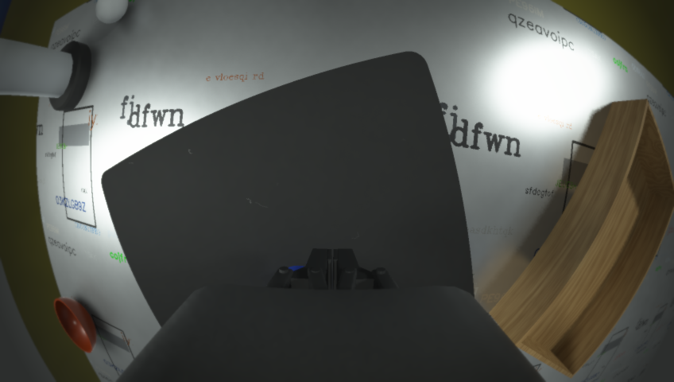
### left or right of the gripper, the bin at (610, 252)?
right

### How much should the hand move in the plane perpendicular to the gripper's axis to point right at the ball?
left by 0.231 meters, up by 0.228 meters

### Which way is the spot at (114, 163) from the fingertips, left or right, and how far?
left by 0.233 meters

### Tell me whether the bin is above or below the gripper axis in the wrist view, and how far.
down by 0.046 meters

